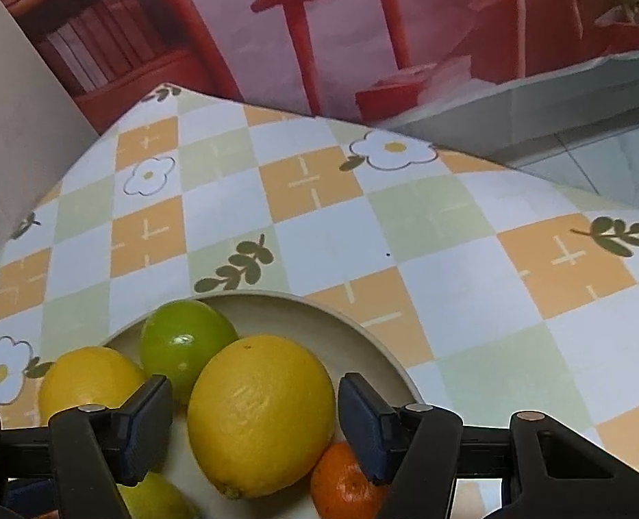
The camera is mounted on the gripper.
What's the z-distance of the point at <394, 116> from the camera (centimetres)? 75.3 centimetres or so.
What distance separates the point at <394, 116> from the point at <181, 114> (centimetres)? I get 42.4 centimetres.
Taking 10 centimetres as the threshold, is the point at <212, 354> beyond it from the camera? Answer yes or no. Yes.
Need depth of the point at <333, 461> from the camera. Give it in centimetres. 17.6 centimetres or so.
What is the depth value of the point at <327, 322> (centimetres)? 21.9 centimetres.
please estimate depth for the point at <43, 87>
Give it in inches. The point at <43, 87> sits about 34.6 inches away.
